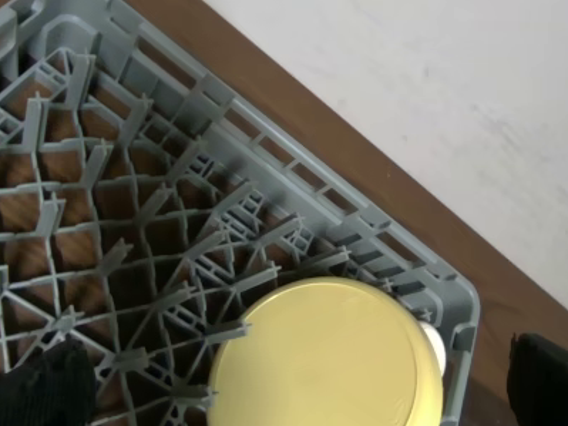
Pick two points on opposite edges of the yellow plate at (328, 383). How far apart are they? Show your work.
True size ≈ 17.0 cm
Edges: (214, 365), (436, 365)
Size in pixels = 436 − 214 = 222 px
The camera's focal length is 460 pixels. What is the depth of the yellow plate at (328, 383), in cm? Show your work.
Distance = focal length × true size ÷ size in pixels = 460 × 17.0 ÷ 222 = 35.2 cm
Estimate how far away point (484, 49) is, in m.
0.467
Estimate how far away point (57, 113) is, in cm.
41.1
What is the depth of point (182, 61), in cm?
39.3
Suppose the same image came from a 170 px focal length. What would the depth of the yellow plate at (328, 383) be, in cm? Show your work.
Distance = focal length × true size ÷ size in pixels = 170 × 17.0 ÷ 222 = 13.0 cm
